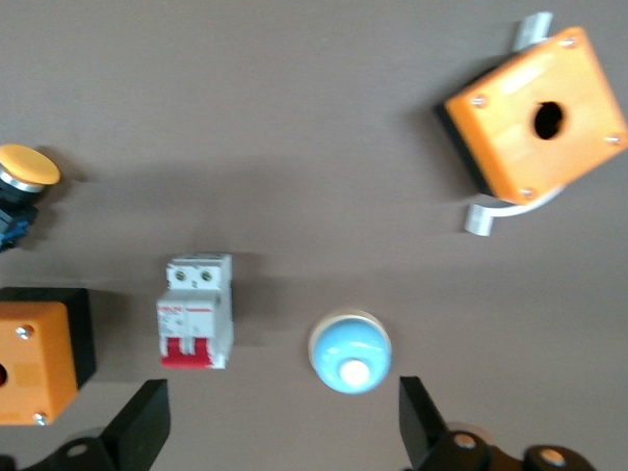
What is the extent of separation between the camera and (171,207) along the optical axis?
30.6 cm

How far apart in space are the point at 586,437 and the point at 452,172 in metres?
0.271

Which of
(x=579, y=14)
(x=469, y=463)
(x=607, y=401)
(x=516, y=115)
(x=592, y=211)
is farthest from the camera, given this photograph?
(x=607, y=401)

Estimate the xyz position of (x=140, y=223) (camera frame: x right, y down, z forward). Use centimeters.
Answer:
(-13.4, -1.0, 30.9)

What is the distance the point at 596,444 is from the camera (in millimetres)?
356

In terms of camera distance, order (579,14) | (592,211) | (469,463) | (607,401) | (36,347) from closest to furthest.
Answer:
(469,463)
(36,347)
(579,14)
(592,211)
(607,401)

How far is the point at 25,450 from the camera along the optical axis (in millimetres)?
351

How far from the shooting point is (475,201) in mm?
308

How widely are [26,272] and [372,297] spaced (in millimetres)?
278

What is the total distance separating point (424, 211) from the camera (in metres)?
0.309

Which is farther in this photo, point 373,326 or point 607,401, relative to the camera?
point 607,401

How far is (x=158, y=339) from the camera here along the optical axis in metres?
0.329

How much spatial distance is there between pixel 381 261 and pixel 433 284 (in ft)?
0.153

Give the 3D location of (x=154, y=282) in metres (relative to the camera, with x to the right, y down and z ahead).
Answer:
(-0.128, 0.037, 0.319)

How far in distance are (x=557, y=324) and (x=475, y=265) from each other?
0.090 meters

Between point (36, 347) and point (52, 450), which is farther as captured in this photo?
point (52, 450)

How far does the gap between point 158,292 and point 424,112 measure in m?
0.247

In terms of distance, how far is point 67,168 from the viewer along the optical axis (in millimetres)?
299

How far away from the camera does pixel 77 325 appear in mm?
304

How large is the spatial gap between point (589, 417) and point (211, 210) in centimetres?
36.9

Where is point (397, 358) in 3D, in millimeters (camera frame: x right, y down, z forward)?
(70, 103, 336)

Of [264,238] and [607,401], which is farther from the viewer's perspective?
[607,401]

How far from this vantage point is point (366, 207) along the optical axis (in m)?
0.308
